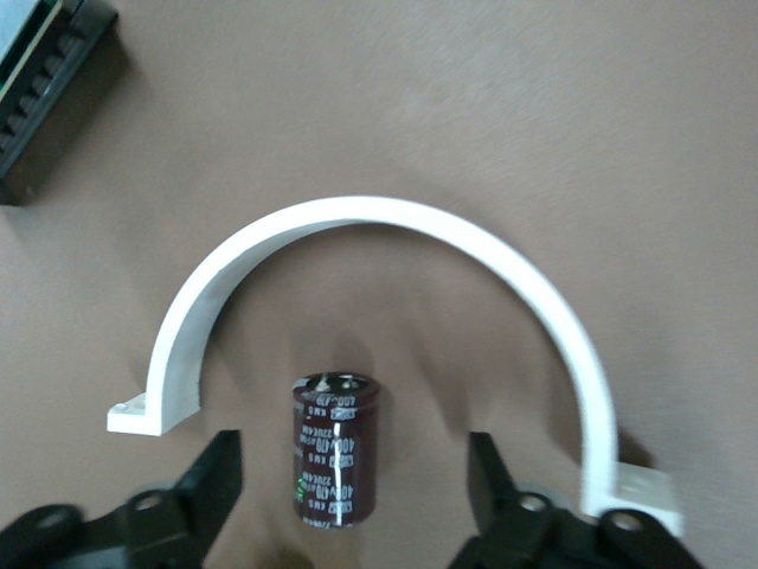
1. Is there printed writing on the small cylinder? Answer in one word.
Yes
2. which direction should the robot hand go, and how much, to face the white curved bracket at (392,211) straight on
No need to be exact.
right: 0.01 m, then up: 0.09 m
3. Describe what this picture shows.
Two black gripper fingers reach in from the bottom edge toward a dark capacitor and a white arch-shaped piece on a plain surface, with part of a black object in the top left corner.
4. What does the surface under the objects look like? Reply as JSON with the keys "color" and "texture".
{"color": "brownish beige", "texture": "plain and mostly smooth"}
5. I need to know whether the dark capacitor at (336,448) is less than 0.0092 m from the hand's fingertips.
no
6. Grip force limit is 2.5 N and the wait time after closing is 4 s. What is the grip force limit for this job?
The grip force limit is 2.5 N.
